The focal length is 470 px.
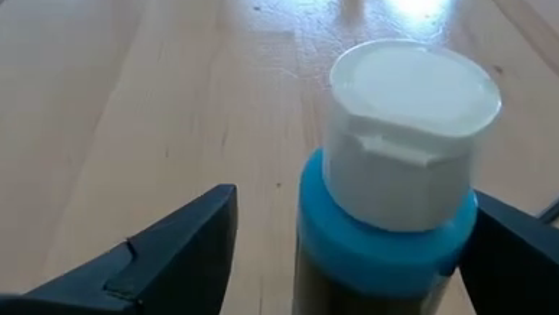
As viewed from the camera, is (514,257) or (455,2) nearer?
(514,257)

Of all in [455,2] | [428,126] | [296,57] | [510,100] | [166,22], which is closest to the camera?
[428,126]

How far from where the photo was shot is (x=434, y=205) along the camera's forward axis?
7.4 centimetres

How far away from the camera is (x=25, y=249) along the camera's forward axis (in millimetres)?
169

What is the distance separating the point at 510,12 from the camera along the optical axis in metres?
0.30

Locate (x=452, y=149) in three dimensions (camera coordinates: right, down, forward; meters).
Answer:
(0.025, -0.001, 0.066)

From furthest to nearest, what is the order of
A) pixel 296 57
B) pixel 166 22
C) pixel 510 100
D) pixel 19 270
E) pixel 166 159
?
1. pixel 166 22
2. pixel 296 57
3. pixel 510 100
4. pixel 166 159
5. pixel 19 270

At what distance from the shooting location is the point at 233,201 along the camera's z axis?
10.2cm

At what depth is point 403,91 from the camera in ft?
0.23

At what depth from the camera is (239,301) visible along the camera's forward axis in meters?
0.15

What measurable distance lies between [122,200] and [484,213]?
13.8 centimetres

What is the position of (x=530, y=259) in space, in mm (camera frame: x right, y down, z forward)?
(41, 16, 75)

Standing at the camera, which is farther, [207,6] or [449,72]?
[207,6]

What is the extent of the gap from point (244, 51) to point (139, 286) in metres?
0.21

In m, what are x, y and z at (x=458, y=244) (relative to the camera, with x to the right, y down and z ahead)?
(0.031, 0.015, 0.081)

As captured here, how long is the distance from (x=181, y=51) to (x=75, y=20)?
79 millimetres

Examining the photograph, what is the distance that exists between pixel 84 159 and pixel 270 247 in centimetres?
9.1

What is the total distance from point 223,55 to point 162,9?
70 millimetres

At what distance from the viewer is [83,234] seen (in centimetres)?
17.4

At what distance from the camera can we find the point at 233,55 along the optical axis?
0.854 feet

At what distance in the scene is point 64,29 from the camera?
279 mm

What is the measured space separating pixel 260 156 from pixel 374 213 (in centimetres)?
12.8

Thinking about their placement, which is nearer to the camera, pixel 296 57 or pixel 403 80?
pixel 403 80
